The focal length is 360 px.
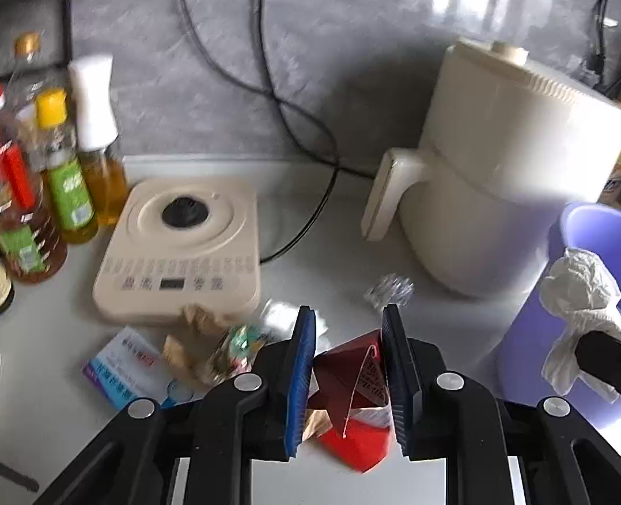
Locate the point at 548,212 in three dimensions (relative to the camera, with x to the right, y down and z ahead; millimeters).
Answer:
(228, -36, 284)

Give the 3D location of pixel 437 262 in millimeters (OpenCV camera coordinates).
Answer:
(141, 12, 377)

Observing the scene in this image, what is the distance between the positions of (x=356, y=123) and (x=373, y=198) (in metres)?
0.132

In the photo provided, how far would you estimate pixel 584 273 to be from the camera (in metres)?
0.102

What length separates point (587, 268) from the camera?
0.103 meters

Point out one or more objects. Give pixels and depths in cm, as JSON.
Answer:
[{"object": "towel", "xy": [580, 302], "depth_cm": 10.1}, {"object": "cream induction cooker", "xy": [182, 256], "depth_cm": 34.9}, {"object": "cream air fryer", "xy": [508, 187], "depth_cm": 27.9}, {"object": "small foil ball", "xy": [390, 290], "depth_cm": 32.9}, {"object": "red carton", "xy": [358, 446], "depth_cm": 23.1}, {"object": "blue-and-white box", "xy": [128, 371], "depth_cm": 25.2}]

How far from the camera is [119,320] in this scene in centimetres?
29.5

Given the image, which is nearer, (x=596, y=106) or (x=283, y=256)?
(x=596, y=106)

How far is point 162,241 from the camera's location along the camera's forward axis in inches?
14.27

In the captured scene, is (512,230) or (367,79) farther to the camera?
(367,79)

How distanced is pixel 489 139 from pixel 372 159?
0.767ft

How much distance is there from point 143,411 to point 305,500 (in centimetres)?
20.7

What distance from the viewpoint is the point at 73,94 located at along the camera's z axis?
298 mm

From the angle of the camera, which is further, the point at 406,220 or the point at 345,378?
the point at 406,220

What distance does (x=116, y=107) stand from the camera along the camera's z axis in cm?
38.5

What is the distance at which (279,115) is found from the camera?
1.420 feet

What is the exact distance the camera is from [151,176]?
1.466 feet

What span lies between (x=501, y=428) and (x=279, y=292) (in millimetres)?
314
